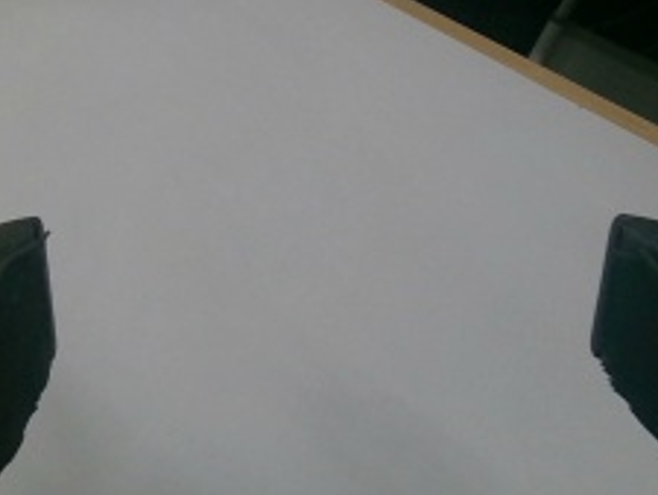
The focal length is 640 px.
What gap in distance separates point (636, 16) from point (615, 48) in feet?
0.270

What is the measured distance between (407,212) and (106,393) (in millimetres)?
143

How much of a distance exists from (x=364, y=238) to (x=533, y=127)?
0.169m

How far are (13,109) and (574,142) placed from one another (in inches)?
11.27

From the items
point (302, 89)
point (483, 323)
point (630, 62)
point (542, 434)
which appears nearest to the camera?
point (542, 434)

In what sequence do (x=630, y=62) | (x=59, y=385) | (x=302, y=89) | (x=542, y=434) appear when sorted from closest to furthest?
1. (x=59, y=385)
2. (x=542, y=434)
3. (x=302, y=89)
4. (x=630, y=62)

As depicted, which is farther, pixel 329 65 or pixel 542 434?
pixel 329 65

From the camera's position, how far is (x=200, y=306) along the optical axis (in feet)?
0.611

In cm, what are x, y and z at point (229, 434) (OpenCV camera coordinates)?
(-2.5, 4.6, 16.0)

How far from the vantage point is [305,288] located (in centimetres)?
20.7

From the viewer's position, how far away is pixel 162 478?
0.478 ft

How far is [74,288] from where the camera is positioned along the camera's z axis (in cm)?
17.4

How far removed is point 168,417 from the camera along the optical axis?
0.515 feet

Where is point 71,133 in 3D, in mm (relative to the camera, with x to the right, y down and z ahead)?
(-94, -42, 222)

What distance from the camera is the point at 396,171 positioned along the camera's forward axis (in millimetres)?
277

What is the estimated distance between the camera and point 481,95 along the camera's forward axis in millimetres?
370

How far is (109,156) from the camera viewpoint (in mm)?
221

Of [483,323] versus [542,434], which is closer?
[542,434]

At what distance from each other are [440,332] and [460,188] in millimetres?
90

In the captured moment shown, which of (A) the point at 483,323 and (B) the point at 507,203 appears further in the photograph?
(B) the point at 507,203

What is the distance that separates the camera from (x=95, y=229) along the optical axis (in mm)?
193

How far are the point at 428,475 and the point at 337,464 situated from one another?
0.025 meters

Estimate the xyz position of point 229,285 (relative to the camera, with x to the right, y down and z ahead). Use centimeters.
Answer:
(-3.1, 1.2, 19.6)
